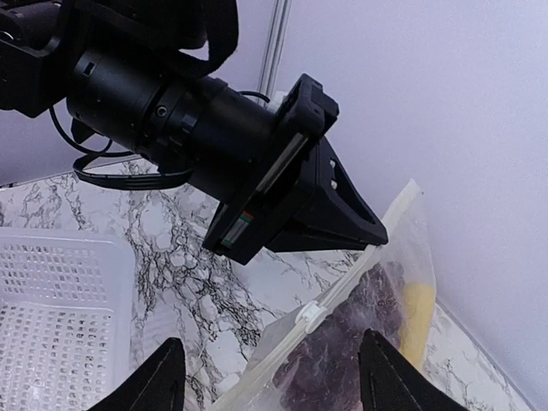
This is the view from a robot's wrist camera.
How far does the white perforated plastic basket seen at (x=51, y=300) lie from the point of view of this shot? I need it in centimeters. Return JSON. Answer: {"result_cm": 30.2}
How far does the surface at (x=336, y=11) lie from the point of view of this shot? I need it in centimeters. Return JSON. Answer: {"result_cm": 50.9}
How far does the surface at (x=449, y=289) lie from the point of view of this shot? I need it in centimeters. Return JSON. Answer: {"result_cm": 42.8}
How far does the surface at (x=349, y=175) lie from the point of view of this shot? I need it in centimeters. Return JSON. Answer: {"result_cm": 58.7}
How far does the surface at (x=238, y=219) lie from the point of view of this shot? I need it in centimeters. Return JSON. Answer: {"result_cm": 15.0}
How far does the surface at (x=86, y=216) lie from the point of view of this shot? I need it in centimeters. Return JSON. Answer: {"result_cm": 43.9}
